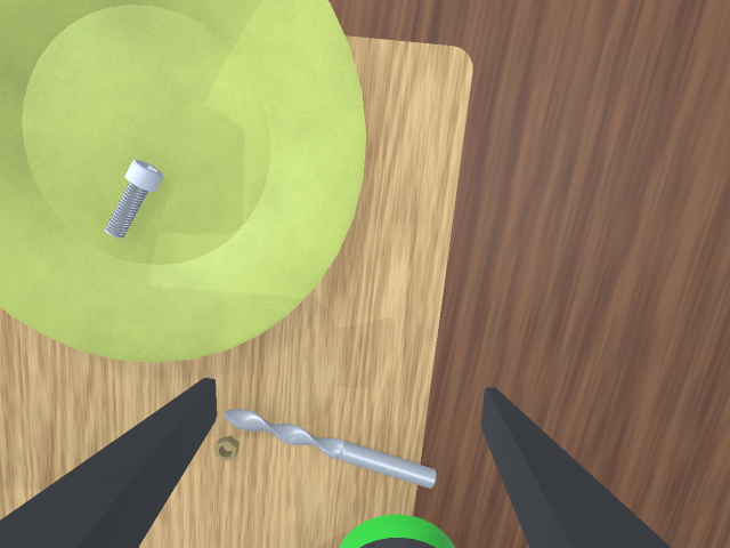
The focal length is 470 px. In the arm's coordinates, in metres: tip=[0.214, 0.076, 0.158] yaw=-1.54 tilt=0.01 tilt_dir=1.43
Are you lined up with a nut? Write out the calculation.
Nut: at (225, 453)
Where the gripper would land: (359, 314)
Gap right in the image: about -0.062 m
Gap up in the image: about -0.070 m
Image right, in the arm's axes = (cos(yaw), sin(yaw)) = (cos(-1.54), sin(-1.54)) = (0.031, -1.000)
Image up, in the arm's axes = (-sin(yaw), cos(yaw)) = (1.000, 0.031)
Move = gap right * image right + gap up * image up = -0.062 * (0.031, -1.000) + (-0.070) * (1.000, 0.031) = (-0.072, 0.060) m
Goal = tip + move = (0.214, 0.076) + (-0.072, 0.060) = (0.142, 0.136) m
Distance to move = sqrt((-0.072)^2 + 0.060^2) = 0.094 m
Lined up (within 0.02 m)? 0.094 >= 0.02, so no
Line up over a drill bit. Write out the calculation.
Drill bit: at (337, 449)
Where the gripper would land: (359, 314)
Gap right in the image: about -0.009 m
Gap up in the image: about -0.063 m
Image right, in the arm's axes = (cos(yaw), sin(yaw)) = (cos(-1.54), sin(-1.54)) = (0.031, -1.000)
Image up, in the arm's axes = (-sin(yaw), cos(yaw)) = (1.000, 0.031)
Move = gap right * image right + gap up * image up = -0.009 * (0.031, -1.000) + (-0.063) * (1.000, 0.031) = (-0.063, 0.007) m
Goal = tip + move = (0.214, 0.076) + (-0.063, 0.007) = (0.151, 0.083) m
Distance to move = sqrt((-0.063)^2 + 0.007^2) = 0.063 m
Already lined up (within 0.02 m)? 0.063 >= 0.02, so no
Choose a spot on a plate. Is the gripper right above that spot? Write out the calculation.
Plate: at (218, 146)
Where the gripper would land: (359, 314)
Gap right in the image: about -0.059 m
Gap up in the image: about 0.071 m
Image right, in the arm's axes = (cos(yaw), sin(yaw)) = (cos(-1.54), sin(-1.54)) = (0.031, -1.000)
Image up, in the arm's axes = (-sin(yaw), cos(yaw)) = (1.000, 0.031)
Move = gap right * image right + gap up * image up = -0.059 * (0.031, -1.000) + 0.071 * (1.000, 0.031) = (0.069, 0.061) m
Goal = tip + move = (0.214, 0.076) + (0.069, 0.061) = (0.283, 0.137) m
Distance to move = sqrt(0.069^2 + 0.061^2) = 0.092 m
Lined up (within 0.02 m)? 0.092 >= 0.02, so no
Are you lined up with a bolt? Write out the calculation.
Bolt: at (134, 196)
Where the gripper would land: (359, 314)
Gap right in the image: about -0.091 m
Gap up in the image: about 0.051 m
Image right, in the arm's axes = (cos(yaw), sin(yaw)) = (cos(-1.54), sin(-1.54)) = (0.031, -1.000)
Image up, in the arm's axes = (-sin(yaw), cos(yaw)) = (1.000, 0.031)
Move = gap right * image right + gap up * image up = -0.091 * (0.031, -1.000) + 0.051 * (1.000, 0.031) = (0.048, 0.093) m
Goal = tip + move = (0.214, 0.076) + (0.048, 0.093) = (0.262, 0.169) m
Distance to move = sqrt(0.048^2 + 0.093^2) = 0.105 m
Lined up (within 0.02 m)? 0.105 >= 0.02, so no
